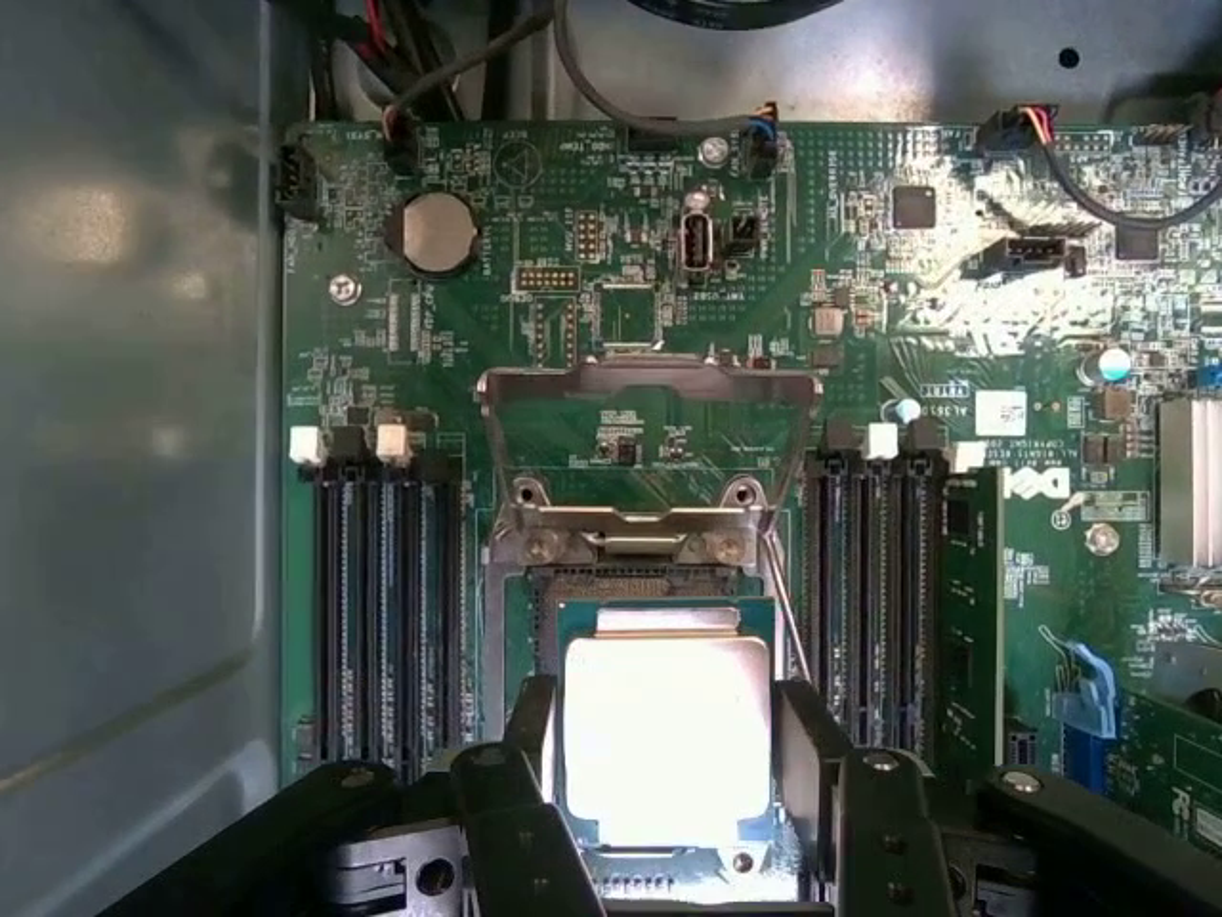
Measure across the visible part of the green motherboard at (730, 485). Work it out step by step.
Physical size ≈ 22.7 cm
Endpoints: (282, 483), (1157, 488)
Size in the image = sqrt((1157 - 282)^2 + (488 - 483)^2) = 875 px
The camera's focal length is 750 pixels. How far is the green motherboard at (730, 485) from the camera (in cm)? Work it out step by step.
Distance = focal length * physical size / size in the image = 750 * 22.7 / 875 = 19.5 cm
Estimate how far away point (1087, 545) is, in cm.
19.4
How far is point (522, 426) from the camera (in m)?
0.194
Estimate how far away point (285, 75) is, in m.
0.194
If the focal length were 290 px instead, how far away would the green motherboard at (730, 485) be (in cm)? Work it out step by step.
Distance = focal length * physical size / size in the image = 290 * 22.7 / 875 = 7.5 cm
